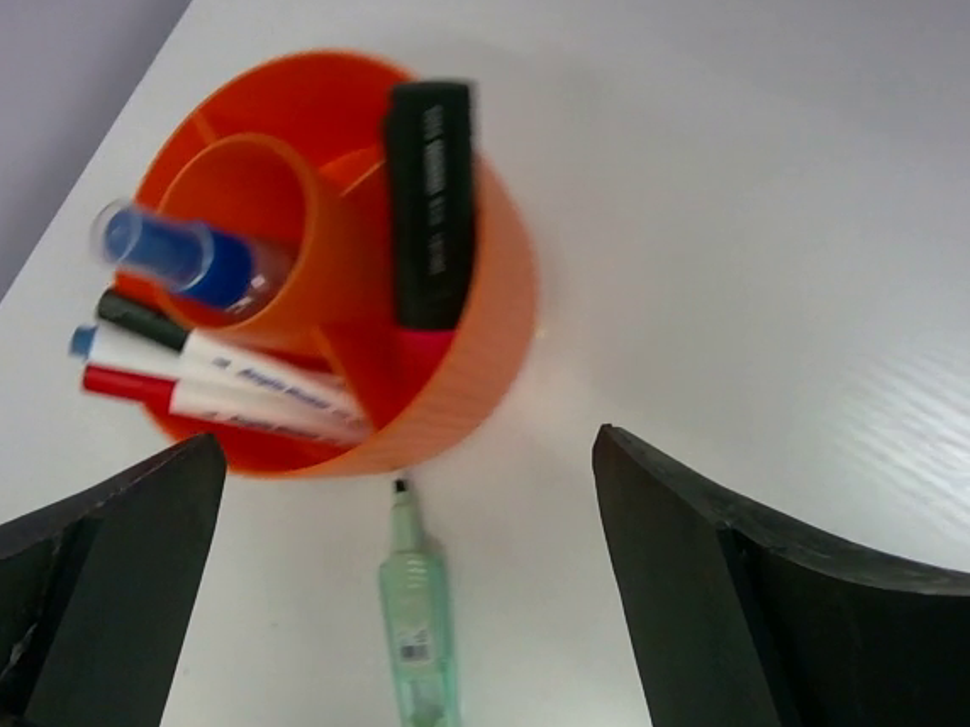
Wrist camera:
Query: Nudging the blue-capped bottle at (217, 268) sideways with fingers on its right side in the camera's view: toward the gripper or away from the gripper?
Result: away from the gripper
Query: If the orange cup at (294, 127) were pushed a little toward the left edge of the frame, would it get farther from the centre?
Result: yes
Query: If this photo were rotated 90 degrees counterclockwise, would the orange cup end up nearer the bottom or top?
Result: bottom
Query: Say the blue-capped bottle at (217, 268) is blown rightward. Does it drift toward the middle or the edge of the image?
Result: the middle
